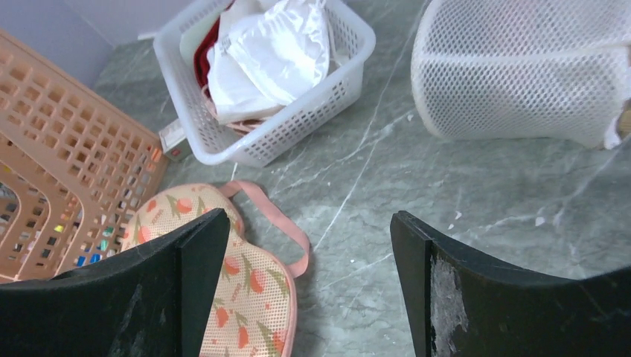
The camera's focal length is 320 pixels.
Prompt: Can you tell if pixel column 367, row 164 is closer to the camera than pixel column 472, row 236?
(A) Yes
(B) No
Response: (B)

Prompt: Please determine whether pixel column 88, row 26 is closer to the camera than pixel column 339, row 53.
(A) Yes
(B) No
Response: (B)

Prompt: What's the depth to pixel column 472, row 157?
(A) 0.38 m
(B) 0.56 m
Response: (A)

